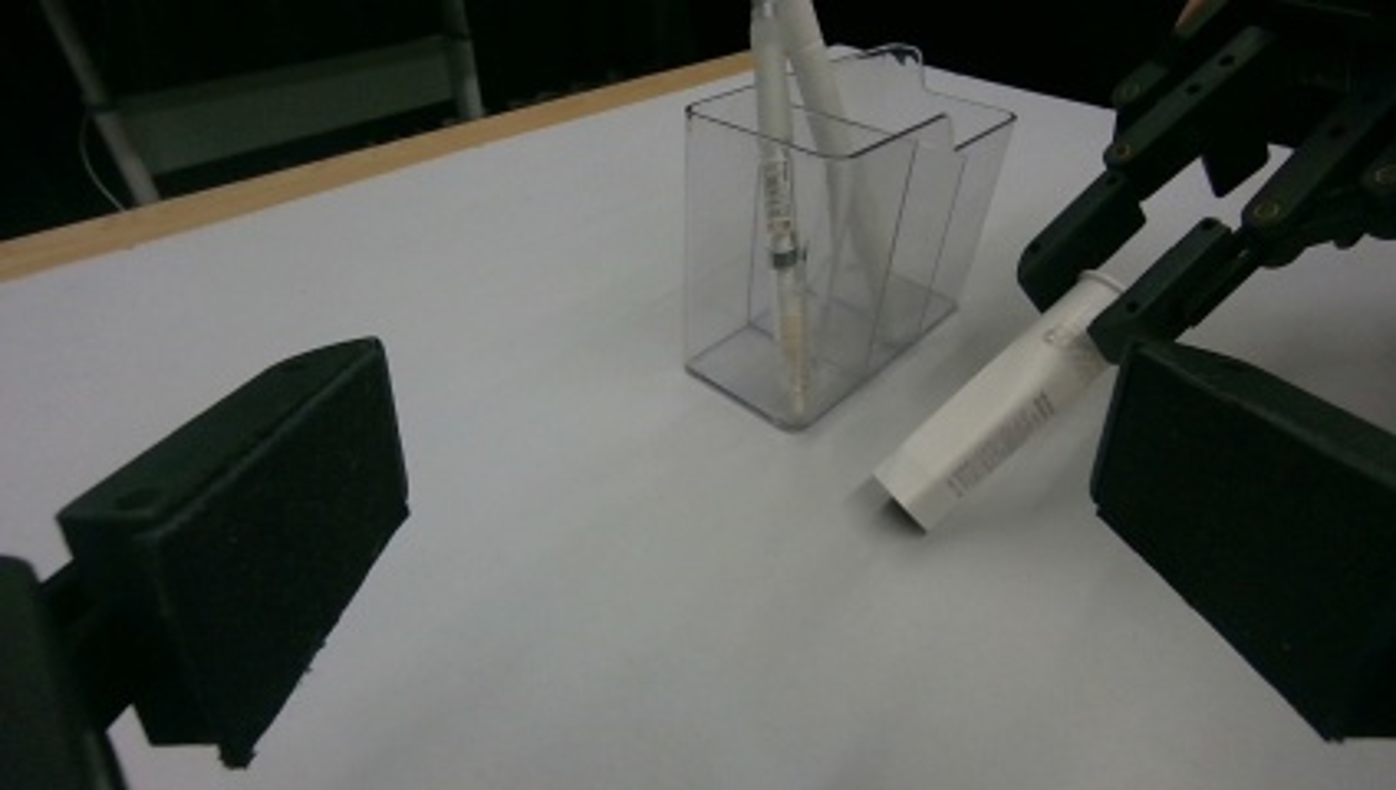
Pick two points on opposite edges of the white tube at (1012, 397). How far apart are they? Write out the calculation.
True size: about 2.4 cm
Edges: (986, 369), (1040, 427)
Size in pixels = sqrt((1040 - 986)^2 + (427 - 369)^2) = 79 px
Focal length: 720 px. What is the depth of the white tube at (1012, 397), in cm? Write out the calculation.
Distance = focal length * true size / size in pixels = 720 * 2.4 / 79 = 21.9 cm
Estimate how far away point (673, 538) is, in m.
0.22
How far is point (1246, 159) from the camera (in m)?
0.22
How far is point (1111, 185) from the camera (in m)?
0.21
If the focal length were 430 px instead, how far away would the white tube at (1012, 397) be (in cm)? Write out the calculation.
Distance = focal length * true size / size in pixels = 430 * 2.4 / 79 = 13.1 cm
